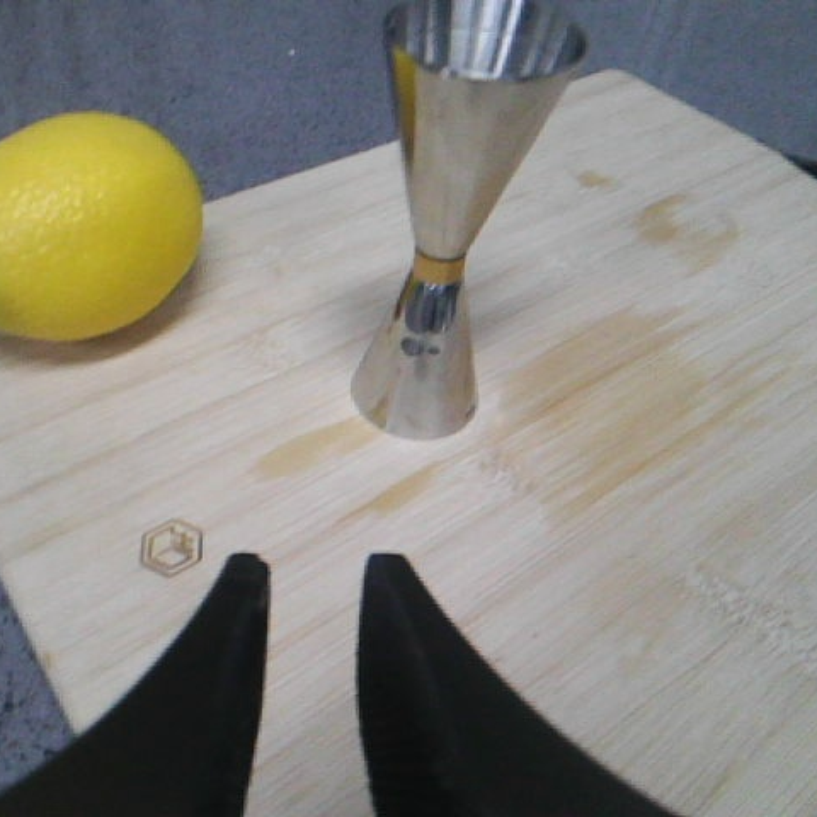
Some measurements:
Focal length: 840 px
Q: What is the lemon located at (70, 228)'s position relative to the fingertips, in the tool frame? A rough figure will do.
A: left 0.07 meters, up 0.03 meters, forward 0.14 meters
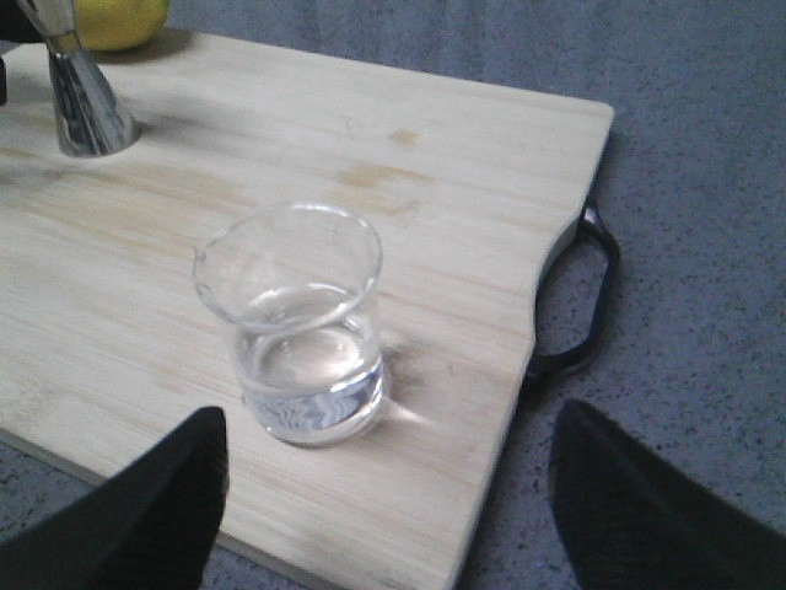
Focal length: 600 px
Q: What is the lemon located at (111, 25)'s position relative to the fingertips, in the tool frame? A rough figure will do.
A: left 0.16 meters, up 0.09 meters, forward 0.29 meters
